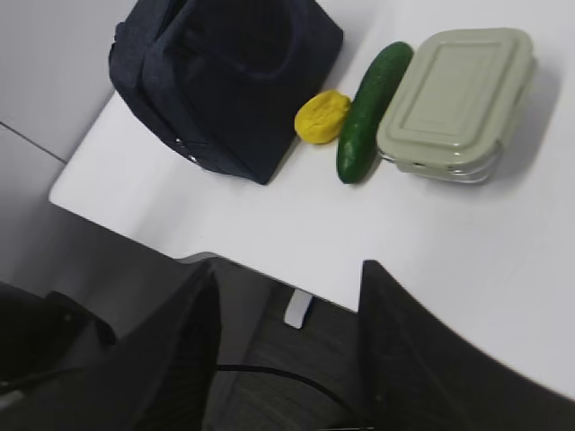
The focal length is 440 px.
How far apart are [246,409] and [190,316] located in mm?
1221

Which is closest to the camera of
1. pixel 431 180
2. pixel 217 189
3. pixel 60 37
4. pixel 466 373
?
pixel 466 373

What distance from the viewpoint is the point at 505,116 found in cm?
33.8

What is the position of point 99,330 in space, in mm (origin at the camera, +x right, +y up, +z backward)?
(-213, -147, -497)

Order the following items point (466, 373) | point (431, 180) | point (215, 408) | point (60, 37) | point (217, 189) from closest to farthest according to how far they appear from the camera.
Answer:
point (466, 373)
point (431, 180)
point (217, 189)
point (60, 37)
point (215, 408)

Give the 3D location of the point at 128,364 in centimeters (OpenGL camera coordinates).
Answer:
(-2.6, -2.7, -7.2)

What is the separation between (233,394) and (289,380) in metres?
0.183

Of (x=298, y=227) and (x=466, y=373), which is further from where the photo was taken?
(x=298, y=227)

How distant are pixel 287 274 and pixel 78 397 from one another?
0.382 m

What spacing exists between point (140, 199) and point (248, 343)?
0.795m

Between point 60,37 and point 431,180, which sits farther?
point 60,37

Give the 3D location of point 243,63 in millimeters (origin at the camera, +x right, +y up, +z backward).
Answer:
(-45, 134, -434)

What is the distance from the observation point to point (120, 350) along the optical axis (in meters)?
0.077

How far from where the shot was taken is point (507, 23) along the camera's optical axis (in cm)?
44.2

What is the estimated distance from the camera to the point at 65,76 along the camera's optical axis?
80.9 cm

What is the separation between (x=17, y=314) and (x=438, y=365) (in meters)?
0.546

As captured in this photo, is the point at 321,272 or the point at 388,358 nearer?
the point at 388,358

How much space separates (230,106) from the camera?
45.5cm

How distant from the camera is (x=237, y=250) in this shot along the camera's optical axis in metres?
0.491

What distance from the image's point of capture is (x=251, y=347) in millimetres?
1295

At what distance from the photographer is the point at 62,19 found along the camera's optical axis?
30.69 inches

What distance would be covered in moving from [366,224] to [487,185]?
0.110 meters

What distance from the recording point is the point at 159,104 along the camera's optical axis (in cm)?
43.4
